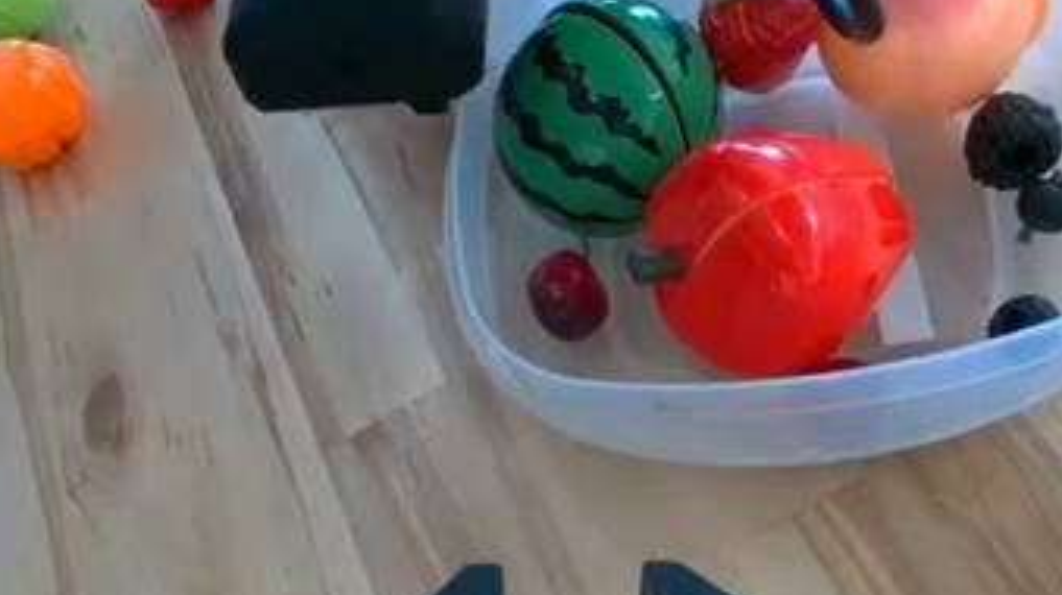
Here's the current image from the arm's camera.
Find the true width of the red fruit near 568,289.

24 mm wide.

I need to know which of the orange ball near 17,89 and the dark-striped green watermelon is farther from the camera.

The orange ball is further away.

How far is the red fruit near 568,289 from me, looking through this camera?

286 mm or so.

